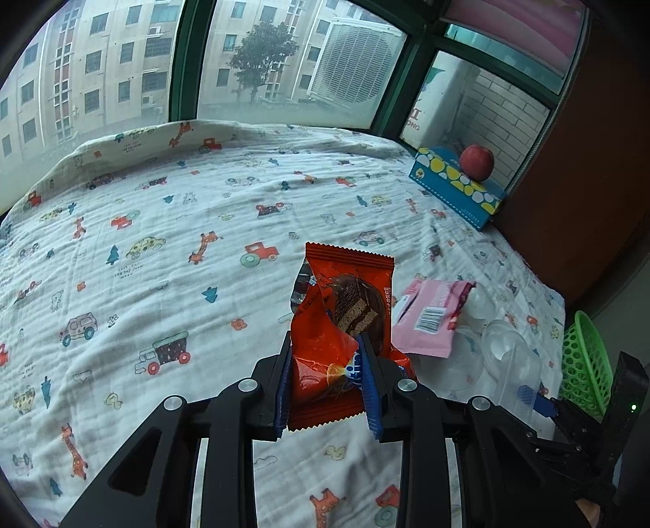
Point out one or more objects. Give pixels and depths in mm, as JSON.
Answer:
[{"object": "red apple", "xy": [476, 162], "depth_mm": 425}, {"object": "blue tissue box", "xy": [454, 191], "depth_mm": 482}, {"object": "pink wrapper", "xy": [430, 317], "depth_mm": 216}, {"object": "orange-red snack wrapper", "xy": [337, 308], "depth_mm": 126}, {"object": "printed sheet", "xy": [162, 252], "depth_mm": 234}]

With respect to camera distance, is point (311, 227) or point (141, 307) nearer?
point (141, 307)

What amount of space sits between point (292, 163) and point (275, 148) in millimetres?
62

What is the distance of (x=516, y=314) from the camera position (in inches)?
12.84

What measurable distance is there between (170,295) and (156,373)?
0.258ft

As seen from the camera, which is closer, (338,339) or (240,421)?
(240,421)

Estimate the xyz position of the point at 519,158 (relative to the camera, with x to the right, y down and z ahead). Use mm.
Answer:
(918, -555, 806)

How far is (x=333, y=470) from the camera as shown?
5.77 inches

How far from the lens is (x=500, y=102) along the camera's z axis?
29.46 inches

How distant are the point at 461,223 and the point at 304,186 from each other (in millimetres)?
339

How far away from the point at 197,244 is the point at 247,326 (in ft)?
0.387

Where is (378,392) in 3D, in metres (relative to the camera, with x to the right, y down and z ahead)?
(0.018, 0.039, 0.077)

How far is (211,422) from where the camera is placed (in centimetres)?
5.7

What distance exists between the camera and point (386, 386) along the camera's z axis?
0.080 m

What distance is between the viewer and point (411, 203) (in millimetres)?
457

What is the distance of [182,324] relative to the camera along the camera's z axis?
19.4 centimetres

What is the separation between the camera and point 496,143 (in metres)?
0.868

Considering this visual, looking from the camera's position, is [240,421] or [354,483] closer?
[240,421]
